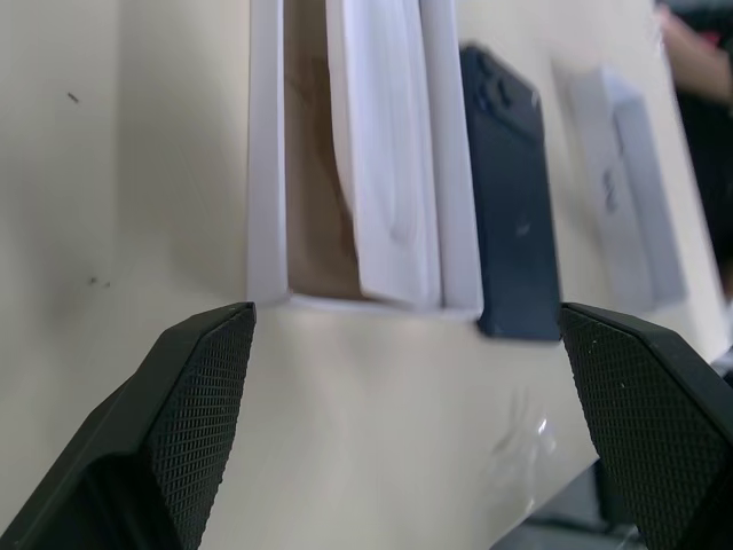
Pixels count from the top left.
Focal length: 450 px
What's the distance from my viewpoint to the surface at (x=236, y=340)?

8.9 centimeters

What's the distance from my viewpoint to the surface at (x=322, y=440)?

14.1 centimeters

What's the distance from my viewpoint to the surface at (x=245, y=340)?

9.6 centimeters

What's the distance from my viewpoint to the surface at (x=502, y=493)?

20.4 centimeters

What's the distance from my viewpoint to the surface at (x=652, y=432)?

6.9 centimeters

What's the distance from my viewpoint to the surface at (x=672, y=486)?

6.5 centimeters

